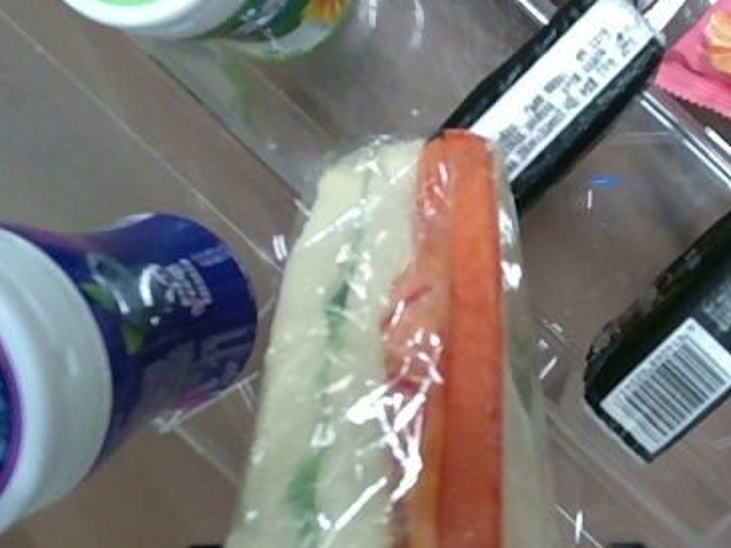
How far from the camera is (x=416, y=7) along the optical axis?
1.075 feet

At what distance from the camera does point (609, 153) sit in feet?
1.027

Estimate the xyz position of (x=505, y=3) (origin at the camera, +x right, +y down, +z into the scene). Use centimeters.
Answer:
(5.7, -11.1, 31.5)

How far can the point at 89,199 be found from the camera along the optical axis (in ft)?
1.273

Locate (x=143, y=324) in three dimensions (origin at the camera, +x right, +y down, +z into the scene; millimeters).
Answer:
(-43, 10, 158)

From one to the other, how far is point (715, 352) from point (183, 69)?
0.897 feet

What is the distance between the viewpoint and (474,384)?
5.03 inches

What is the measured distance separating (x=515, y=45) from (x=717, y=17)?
3.62 inches

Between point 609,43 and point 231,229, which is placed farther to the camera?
point 231,229

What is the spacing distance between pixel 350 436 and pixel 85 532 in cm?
33.6

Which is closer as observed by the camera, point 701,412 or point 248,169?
point 701,412

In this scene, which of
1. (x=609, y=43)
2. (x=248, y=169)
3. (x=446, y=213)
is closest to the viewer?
(x=446, y=213)

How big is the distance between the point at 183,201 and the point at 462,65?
14.4 centimetres

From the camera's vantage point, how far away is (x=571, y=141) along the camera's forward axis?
18.6 cm

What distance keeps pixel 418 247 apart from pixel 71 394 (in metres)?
0.066

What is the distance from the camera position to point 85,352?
13.8cm

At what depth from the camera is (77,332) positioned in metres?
0.138

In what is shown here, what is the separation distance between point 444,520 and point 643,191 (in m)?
0.233

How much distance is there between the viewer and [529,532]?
12.5 cm

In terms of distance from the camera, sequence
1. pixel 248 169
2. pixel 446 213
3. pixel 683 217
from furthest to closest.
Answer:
pixel 248 169 > pixel 683 217 > pixel 446 213

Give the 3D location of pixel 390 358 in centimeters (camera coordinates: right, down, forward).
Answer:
(0.5, 1.5, 13.5)

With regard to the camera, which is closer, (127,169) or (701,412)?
(701,412)

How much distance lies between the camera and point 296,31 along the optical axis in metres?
0.235
